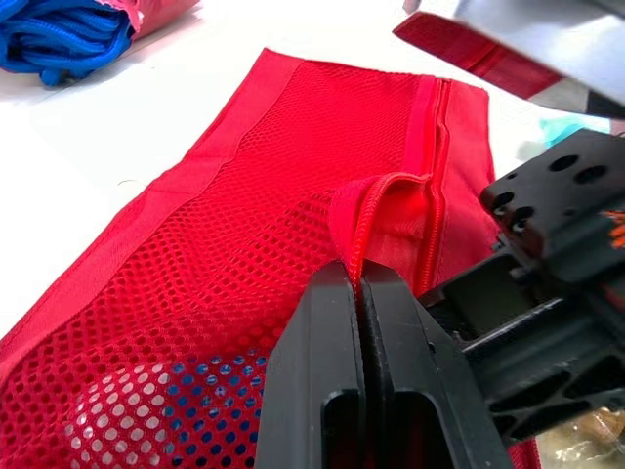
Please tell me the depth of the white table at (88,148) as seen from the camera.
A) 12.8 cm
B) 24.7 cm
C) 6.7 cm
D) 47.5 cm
B
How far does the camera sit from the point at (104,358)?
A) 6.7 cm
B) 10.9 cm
B
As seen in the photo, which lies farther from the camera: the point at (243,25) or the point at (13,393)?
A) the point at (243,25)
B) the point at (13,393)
A
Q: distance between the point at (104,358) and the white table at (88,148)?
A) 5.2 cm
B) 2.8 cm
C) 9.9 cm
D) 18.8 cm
D
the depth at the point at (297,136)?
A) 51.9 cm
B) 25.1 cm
B
